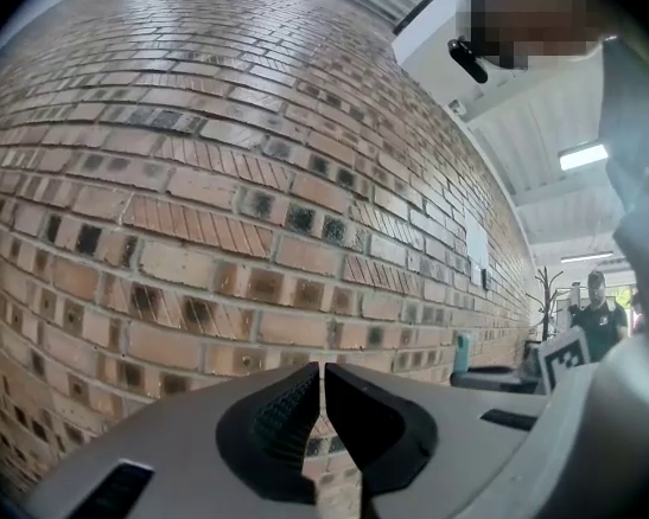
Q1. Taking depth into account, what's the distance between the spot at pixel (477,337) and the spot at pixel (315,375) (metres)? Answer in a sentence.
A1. The distance is about 0.836 m.

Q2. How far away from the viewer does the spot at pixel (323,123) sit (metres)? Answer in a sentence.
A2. It's about 0.356 m away.

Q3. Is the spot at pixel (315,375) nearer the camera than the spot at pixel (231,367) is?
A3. Yes.

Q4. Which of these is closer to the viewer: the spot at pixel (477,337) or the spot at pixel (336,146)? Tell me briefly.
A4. The spot at pixel (336,146), I think.

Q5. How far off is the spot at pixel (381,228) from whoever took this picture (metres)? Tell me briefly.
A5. Approximately 0.378 m.

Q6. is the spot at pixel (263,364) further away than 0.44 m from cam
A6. No.

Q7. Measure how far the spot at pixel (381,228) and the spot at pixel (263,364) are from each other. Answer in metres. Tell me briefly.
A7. Looks like 0.344 m.

